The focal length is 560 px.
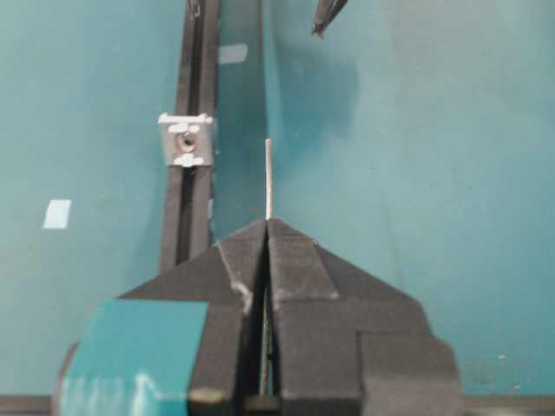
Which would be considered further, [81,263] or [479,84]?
[479,84]

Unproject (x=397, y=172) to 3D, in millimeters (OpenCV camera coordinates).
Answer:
(67, -23, 305)

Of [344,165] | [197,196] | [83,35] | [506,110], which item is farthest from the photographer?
[83,35]

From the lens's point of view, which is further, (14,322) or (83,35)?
(83,35)

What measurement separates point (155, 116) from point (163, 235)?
11.9 cm

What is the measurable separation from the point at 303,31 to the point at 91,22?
143 mm

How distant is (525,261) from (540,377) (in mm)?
59

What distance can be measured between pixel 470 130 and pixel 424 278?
11.0cm

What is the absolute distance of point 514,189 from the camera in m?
0.299

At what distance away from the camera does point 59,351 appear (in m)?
0.236

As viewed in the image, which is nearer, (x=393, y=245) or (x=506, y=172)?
(x=393, y=245)

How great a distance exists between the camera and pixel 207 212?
236mm

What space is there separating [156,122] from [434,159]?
0.519 ft

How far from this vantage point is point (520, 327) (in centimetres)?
24.9

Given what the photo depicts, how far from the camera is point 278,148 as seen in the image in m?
0.314

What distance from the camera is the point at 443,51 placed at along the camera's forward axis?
37.3cm

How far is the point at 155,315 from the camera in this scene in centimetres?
7.8

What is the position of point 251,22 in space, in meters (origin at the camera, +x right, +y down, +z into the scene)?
(-0.015, -0.133, 0.387)

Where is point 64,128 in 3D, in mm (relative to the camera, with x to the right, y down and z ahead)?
(-118, -49, 318)

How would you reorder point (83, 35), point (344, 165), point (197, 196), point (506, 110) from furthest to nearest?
point (83, 35) → point (506, 110) → point (344, 165) → point (197, 196)

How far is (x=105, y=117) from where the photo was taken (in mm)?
324

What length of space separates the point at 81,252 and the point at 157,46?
16.3 cm

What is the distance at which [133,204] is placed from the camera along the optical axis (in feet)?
0.937
